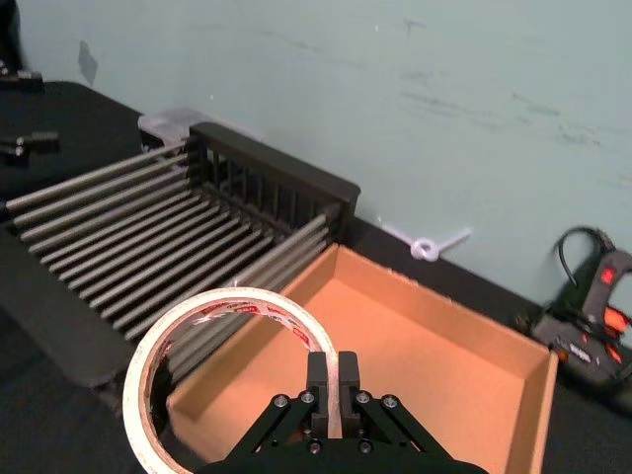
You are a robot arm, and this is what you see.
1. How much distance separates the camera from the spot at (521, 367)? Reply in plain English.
Seen from the camera, the spot at (521, 367) lies at a depth of 311 mm.
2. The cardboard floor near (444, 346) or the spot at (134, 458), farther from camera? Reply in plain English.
Measured from the camera, the farther of the cardboard floor near (444, 346) and the spot at (134, 458) is the cardboard floor near (444, 346).
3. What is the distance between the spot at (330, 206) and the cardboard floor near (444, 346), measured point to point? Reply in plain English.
The estimated distance from the cardboard floor near (444, 346) to the spot at (330, 206) is 156 mm.
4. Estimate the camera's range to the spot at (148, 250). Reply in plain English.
The photo places the spot at (148, 250) at a depth of 384 mm.
